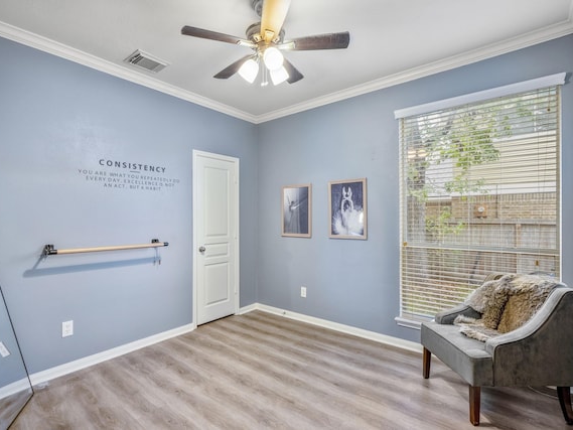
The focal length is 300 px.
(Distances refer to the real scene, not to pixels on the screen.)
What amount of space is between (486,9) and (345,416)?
297 centimetres

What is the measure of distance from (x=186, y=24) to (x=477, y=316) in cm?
322

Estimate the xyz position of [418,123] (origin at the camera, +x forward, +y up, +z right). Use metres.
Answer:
(3.09, 0.91, 1.31)

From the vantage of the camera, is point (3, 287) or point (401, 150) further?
point (401, 150)

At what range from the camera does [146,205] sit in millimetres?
3138

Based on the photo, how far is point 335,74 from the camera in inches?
122

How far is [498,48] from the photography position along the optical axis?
2.64 m

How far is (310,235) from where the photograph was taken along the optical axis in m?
3.88

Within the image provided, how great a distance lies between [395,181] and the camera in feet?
10.5

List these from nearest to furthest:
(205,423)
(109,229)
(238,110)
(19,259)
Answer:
(205,423) → (19,259) → (109,229) → (238,110)

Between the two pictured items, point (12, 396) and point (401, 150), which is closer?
point (12, 396)

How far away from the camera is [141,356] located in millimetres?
2856

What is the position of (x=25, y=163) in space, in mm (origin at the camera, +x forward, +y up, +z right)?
(2349, 410, -2084)

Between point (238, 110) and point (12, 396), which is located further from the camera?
point (238, 110)

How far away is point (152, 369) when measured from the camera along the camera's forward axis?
2.63 metres

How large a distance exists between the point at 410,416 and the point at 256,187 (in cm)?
324

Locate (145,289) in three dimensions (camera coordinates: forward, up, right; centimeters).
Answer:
(313, -78, -148)

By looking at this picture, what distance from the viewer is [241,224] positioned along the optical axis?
4240mm

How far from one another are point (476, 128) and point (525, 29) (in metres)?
0.77

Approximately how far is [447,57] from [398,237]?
1730 millimetres

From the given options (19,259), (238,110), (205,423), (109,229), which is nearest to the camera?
(205,423)

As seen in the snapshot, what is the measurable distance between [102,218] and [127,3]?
5.81 feet

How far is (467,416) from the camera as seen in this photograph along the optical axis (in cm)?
206
